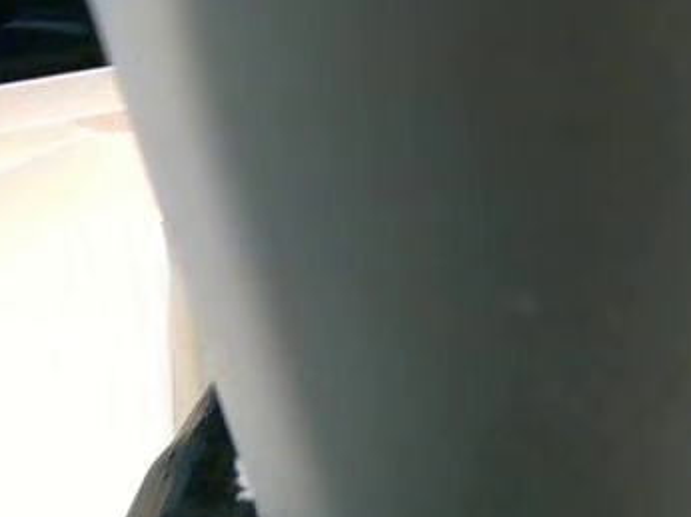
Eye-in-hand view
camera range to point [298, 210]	4.7 centimeters
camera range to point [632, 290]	4.6 centimeters
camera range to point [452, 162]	4.3 centimeters
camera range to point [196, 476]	6.7 centimeters
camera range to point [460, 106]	4.1 centimeters
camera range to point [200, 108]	4.7 centimeters
